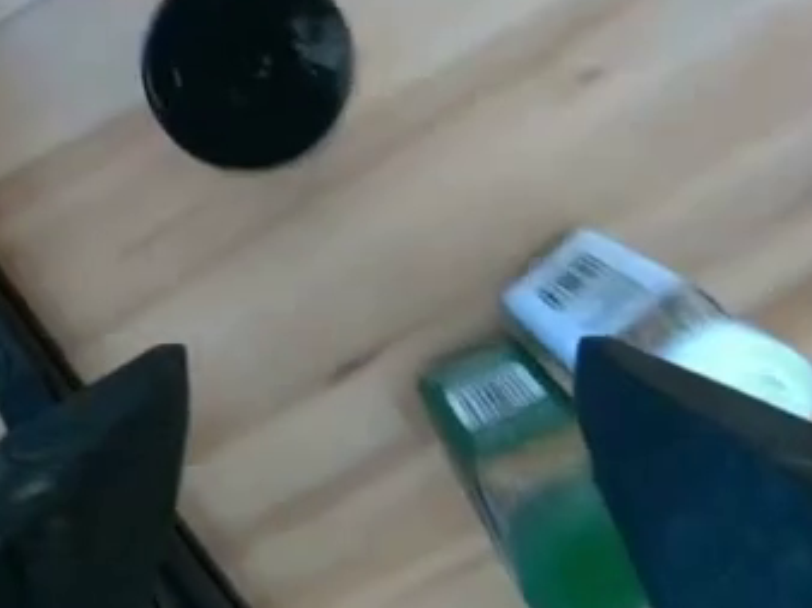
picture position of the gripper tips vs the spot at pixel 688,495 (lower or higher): higher
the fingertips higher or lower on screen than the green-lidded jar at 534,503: higher
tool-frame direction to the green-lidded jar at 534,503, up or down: down
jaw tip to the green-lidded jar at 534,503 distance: 12.8 centimetres
